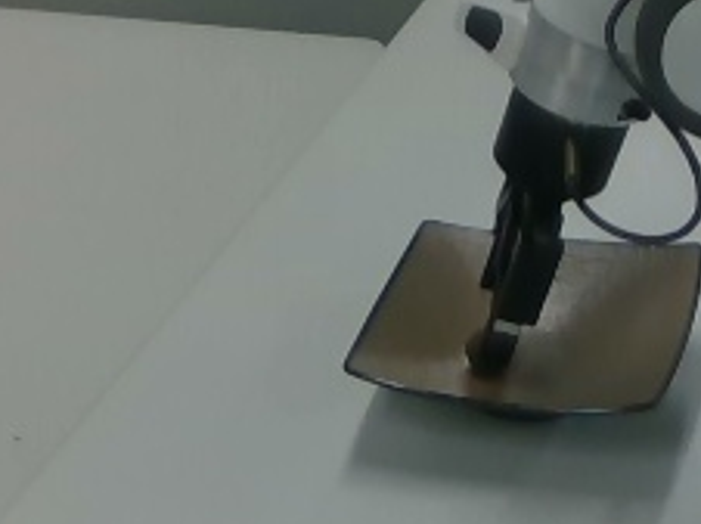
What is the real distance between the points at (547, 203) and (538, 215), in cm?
1.1
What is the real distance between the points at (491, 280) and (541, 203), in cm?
13.0
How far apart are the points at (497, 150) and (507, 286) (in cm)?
8.5
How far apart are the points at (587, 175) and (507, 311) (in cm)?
9.5
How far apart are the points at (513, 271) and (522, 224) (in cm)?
3.4
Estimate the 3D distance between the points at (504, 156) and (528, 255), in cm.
6.6
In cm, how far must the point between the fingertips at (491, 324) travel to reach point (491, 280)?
4.0
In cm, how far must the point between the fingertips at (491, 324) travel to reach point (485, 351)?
5.2
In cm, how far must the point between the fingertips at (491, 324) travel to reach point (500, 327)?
6.0
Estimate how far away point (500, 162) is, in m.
1.150
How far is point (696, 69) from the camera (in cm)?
96.5
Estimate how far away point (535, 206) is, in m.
1.145
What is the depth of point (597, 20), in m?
1.068
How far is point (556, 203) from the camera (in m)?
1.143
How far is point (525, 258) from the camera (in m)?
1.131
